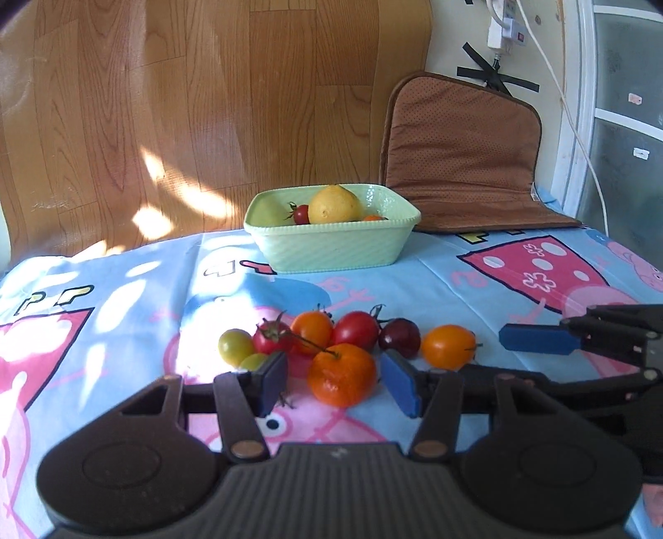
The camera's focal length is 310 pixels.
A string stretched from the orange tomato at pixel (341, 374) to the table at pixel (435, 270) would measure 7 inches.
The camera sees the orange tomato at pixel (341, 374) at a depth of 6 inches.
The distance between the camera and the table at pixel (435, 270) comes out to 12 inches.
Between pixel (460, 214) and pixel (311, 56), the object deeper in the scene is pixel (460, 214).
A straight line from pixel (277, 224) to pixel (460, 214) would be 10 inches long.
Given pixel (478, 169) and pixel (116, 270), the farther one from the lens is pixel (478, 169).
